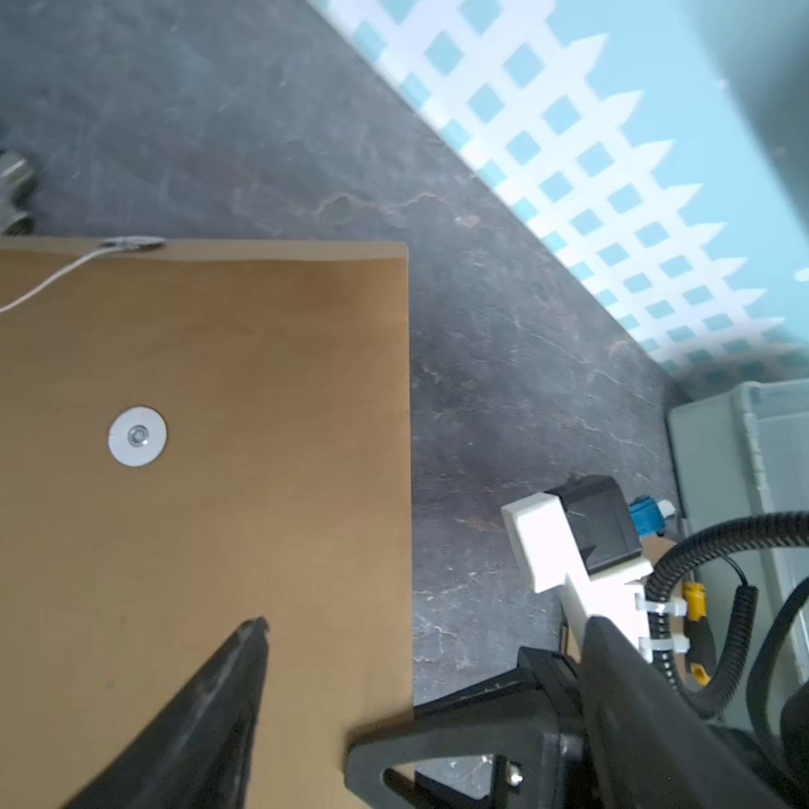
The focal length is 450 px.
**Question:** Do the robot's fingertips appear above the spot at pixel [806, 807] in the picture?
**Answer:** Yes.

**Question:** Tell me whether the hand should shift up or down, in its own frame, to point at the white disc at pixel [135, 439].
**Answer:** Move down.

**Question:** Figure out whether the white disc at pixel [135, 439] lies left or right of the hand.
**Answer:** Going by the photo, left.

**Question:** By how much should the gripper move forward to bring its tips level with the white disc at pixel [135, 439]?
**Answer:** About 0.109m.

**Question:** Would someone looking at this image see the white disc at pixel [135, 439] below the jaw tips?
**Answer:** No.

